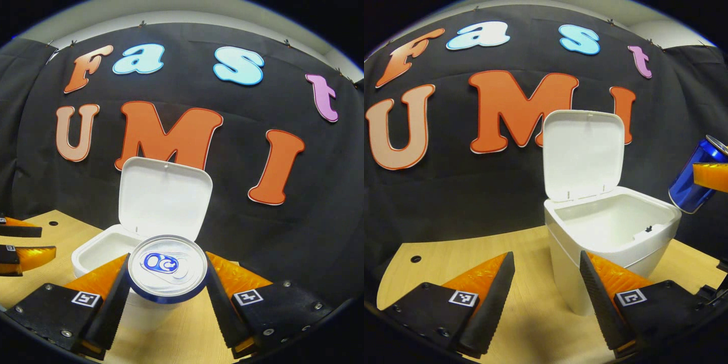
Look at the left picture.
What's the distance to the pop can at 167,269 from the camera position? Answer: 0.106 metres
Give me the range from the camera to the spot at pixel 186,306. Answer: 0.362 metres
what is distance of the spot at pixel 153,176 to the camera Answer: 0.312 metres
